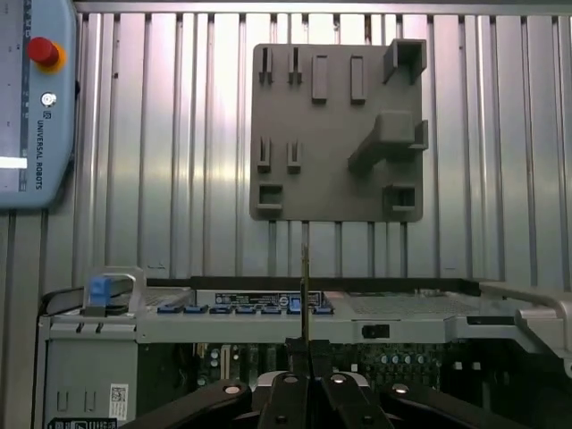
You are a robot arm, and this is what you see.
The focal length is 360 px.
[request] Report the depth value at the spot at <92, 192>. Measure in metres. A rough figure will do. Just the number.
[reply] 0.43
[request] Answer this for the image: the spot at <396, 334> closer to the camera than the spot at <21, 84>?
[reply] Yep.
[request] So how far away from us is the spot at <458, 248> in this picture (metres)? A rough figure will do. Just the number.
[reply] 0.43
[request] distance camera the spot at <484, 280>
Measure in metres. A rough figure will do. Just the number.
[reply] 0.40
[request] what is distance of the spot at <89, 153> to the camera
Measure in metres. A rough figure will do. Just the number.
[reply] 0.43
